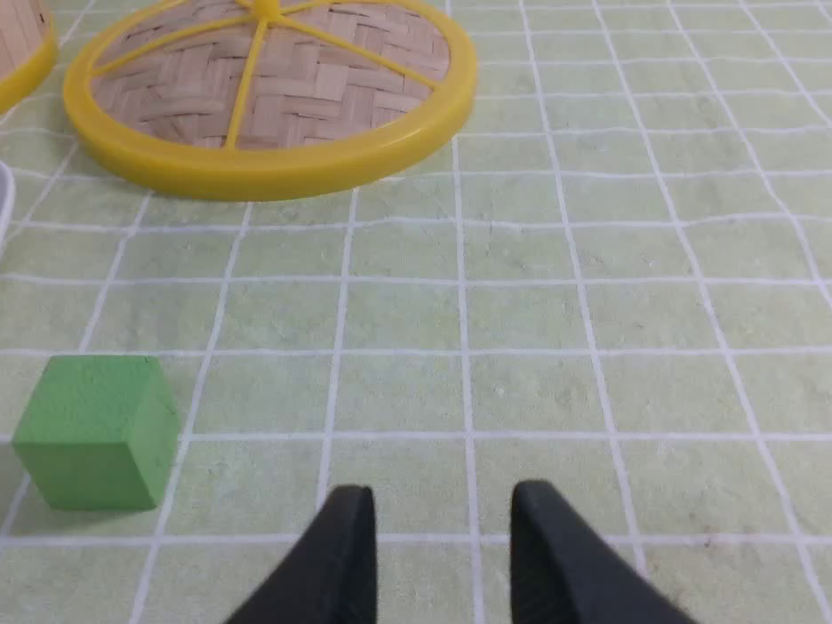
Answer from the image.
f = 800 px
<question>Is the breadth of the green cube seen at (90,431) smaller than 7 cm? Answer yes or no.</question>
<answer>yes</answer>
